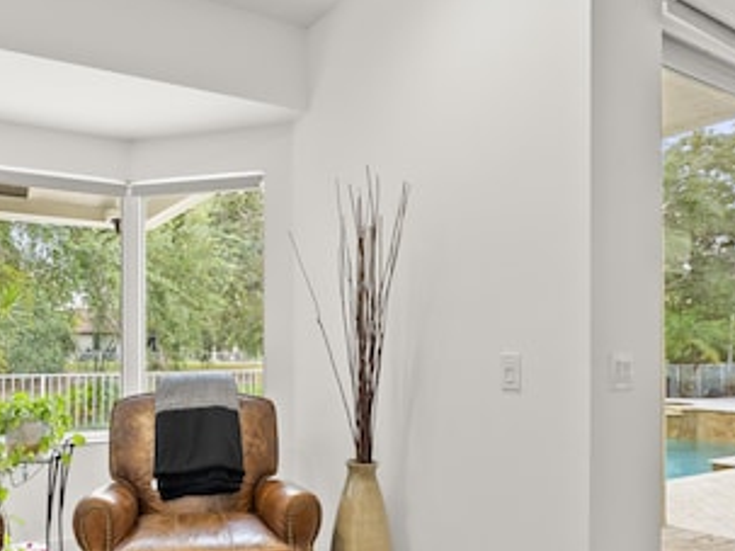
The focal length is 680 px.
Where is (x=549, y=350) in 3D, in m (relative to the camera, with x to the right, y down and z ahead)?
(0.54, 0.24, 2.20)

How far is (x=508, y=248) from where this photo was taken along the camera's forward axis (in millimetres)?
2362

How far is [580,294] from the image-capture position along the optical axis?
2.12 m

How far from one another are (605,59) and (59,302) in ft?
9.44

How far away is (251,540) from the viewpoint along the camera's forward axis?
7.46 ft

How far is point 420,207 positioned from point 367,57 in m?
0.78

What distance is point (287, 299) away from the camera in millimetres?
3547

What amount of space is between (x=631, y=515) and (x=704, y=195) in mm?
1284

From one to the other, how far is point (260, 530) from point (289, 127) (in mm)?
2074

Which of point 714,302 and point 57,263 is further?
point 57,263

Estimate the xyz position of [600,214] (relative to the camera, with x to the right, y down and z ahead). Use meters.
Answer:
(0.66, -0.17, 2.16)

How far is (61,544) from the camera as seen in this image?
3.04 metres

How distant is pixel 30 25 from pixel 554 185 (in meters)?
2.06

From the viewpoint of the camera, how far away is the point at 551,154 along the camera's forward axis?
2.24m

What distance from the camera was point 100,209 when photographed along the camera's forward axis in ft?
12.3

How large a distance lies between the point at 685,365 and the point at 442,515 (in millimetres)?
1028

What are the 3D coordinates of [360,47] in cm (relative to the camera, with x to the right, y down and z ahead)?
(-6, -98, 309)

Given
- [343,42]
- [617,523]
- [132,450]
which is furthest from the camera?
[343,42]

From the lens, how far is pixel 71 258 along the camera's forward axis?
143 inches

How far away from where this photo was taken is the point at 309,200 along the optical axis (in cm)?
339

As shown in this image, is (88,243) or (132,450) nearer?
(132,450)

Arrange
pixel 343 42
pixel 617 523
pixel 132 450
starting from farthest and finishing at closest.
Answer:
pixel 343 42, pixel 132 450, pixel 617 523

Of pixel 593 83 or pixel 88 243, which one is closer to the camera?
pixel 593 83
